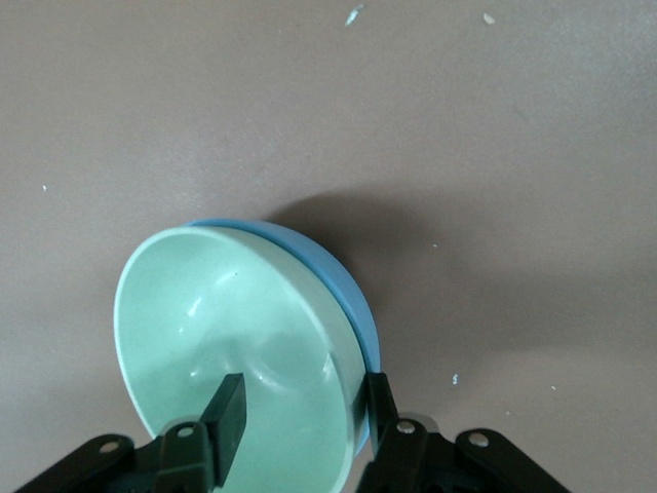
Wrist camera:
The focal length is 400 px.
Identify whichever of the green bowl at (x=216, y=339) and the blue bowl at (x=345, y=282) lies farther from the camera.
(A) the blue bowl
(B) the green bowl
Answer: (B)
how far is the blue bowl at (x=345, y=282) from pixel (x=603, y=95) in real life
(A) 21.8cm
(B) 12.7cm
(C) 63.5cm
(D) 37.2cm
Answer: (B)
Report the point-to-point distance between pixel (x=620, y=68) and the green bowl at (x=216, y=339).
(A) 12.0cm
(B) 22.1cm
(C) 6.5cm
Answer: (B)
Along the viewing direction, how far away is pixel (x=555, y=271)?
(A) 53.4cm
(B) 10.4cm
(C) 18.0cm
(D) 31.0cm
Answer: (C)
Pixel (x=106, y=78) — depth?
(A) 44.4cm
(B) 84.9cm
(C) 23.2cm
Answer: (C)
Has pixel (x=603, y=95) got more than 7cm of space between it and the camera?
(A) No
(B) Yes
Answer: (B)
